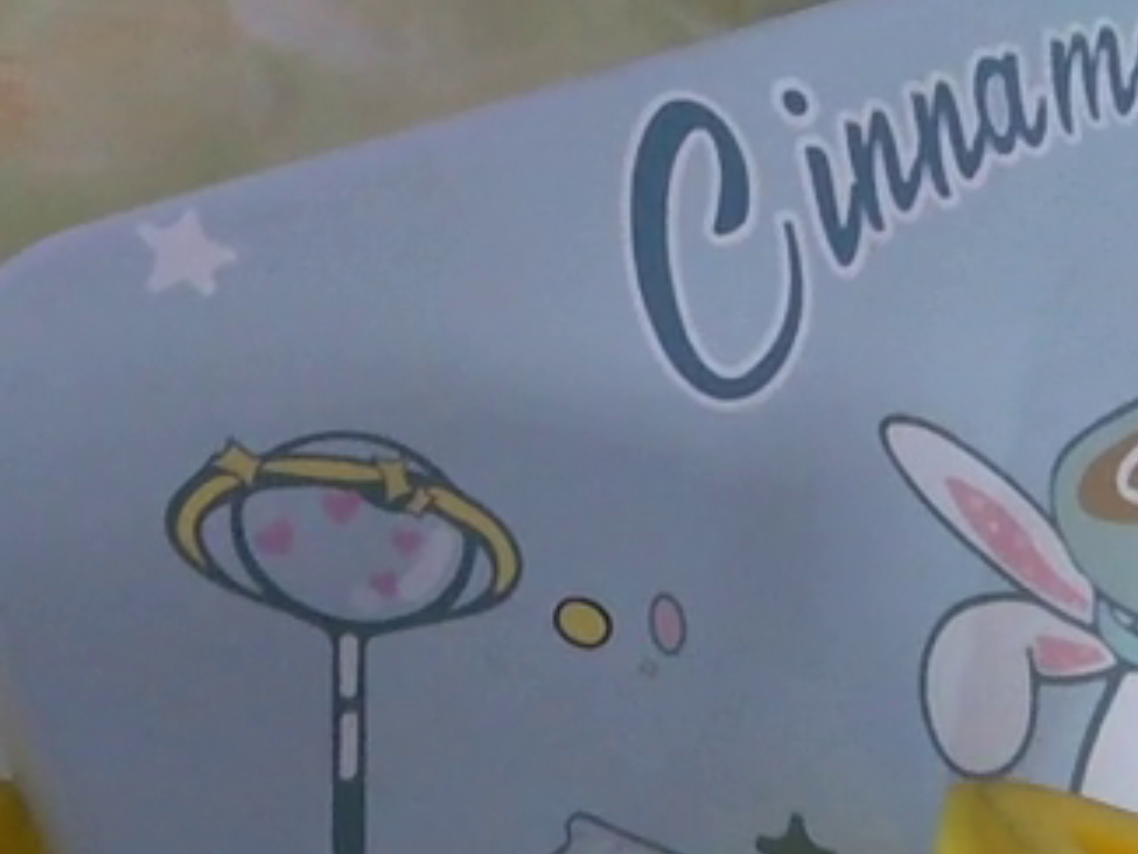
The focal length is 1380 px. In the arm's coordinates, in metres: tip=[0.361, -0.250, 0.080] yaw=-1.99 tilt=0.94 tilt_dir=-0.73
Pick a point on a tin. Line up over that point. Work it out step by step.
Tin: pixel (751, 551)
Going straight down, the gripper lands at: (484, 765)
Gap right in the picture ≈ 0.019 m
Gap up in the picture ≈ 0.015 m
Picture right, in the arm's axes = (cos(yaw), sin(yaw)) = (cos(-1.99), sin(-1.99)) = (-0.407, -0.913)
Picture up, in the arm's axes = (-sin(yaw), cos(yaw)) = (0.913, -0.407)
Move = gap right * picture right + gap up * picture up = 0.019 * (-0.407, -0.913) + 0.015 * (0.913, -0.407) = (0.006, -0.023) m
New position = tip + move = (0.361, -0.250) + (0.006, -0.023) = (0.367, -0.273) m
Length of the move = sqrt(0.006^2 + (-0.023)^2) = 0.024 m
Lined up before the move (within 0.02 m)? 0.024 >= 0.02, so no
